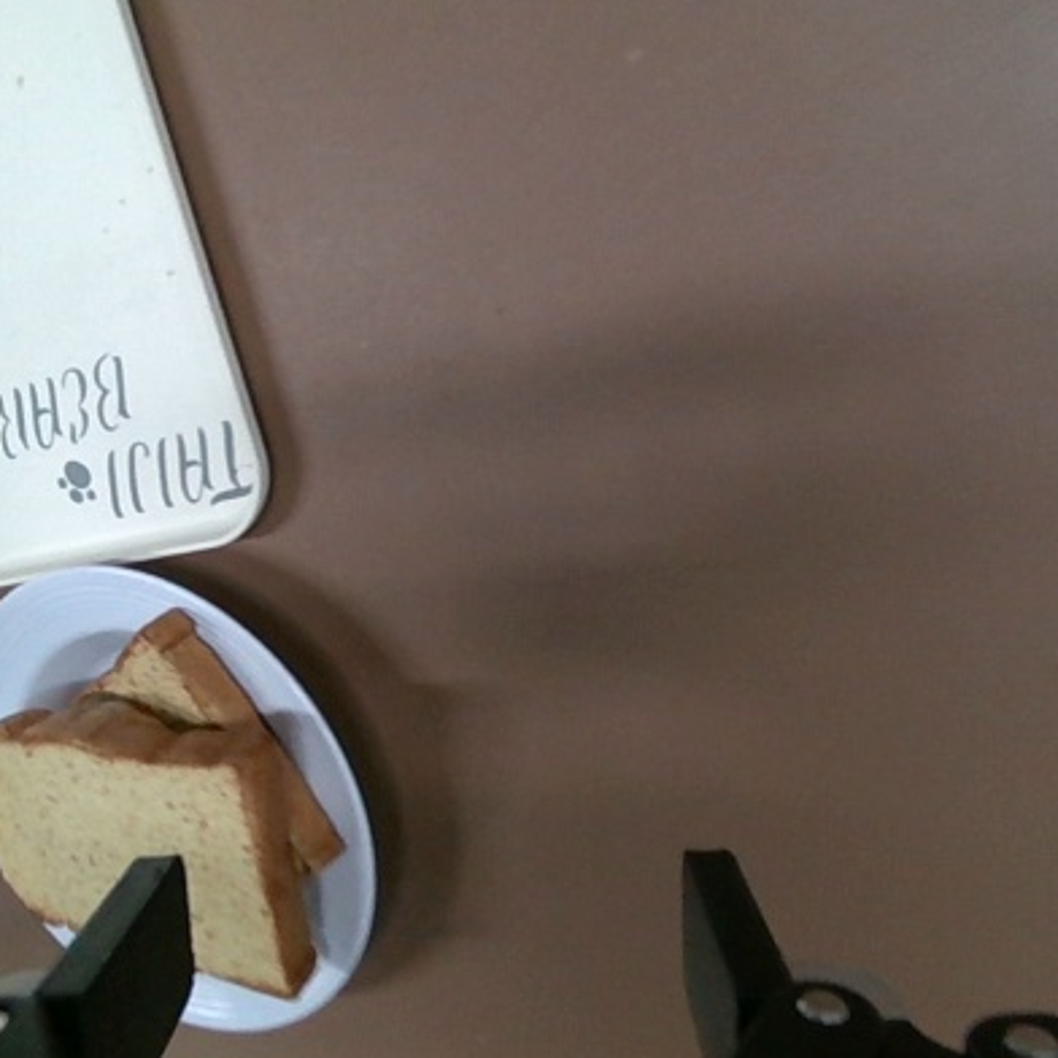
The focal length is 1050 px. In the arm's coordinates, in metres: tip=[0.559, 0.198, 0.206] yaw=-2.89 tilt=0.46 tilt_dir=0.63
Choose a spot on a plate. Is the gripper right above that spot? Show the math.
Plate: at (52, 635)
Spot straight below the gripper: (729, 522)
Error right in the image ≈ -0.281 m
Error up in the image ≈ -0.074 m
Image right, in the arm's axes = (cos(yaw), sin(yaw)) = (cos(-2.89), sin(-2.89)) = (-0.969, -0.249)
Image up, in the arm's axes = (-sin(yaw), cos(yaw)) = (0.249, -0.969)
Move = error right × image right + error up × image up = -0.281 × (-0.969, -0.249) + (-0.074) × (0.249, -0.969) = (0.254, 0.142) m
New position = tip + move = (0.559, 0.198) + (0.254, 0.142) = (0.813, 0.340) m
Length of the move = √(0.254² + 0.142²) = 0.291 m
Lined up (within 0.02 m)? 0.291 ≥ 0.02, so no
